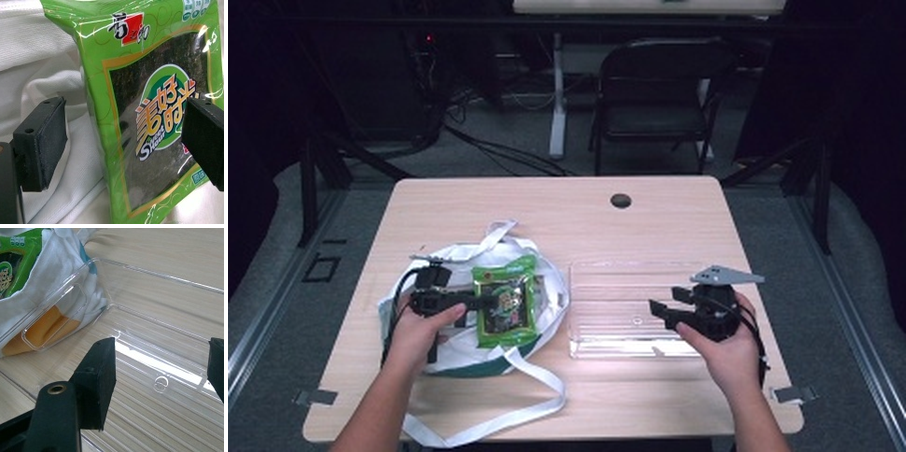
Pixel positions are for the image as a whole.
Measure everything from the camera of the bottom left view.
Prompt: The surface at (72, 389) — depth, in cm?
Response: Looks like 7.1 centimeters.

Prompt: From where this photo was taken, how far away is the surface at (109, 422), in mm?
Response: It's 204 millimeters away.

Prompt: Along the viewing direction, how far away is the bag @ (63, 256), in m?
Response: I'd say 0.236 meters.

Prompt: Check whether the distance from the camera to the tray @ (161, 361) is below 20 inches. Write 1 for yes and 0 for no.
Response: 1

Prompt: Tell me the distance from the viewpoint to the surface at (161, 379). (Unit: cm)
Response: Roughly 21.3 centimeters.

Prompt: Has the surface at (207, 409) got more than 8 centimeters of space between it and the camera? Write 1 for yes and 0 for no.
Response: 1

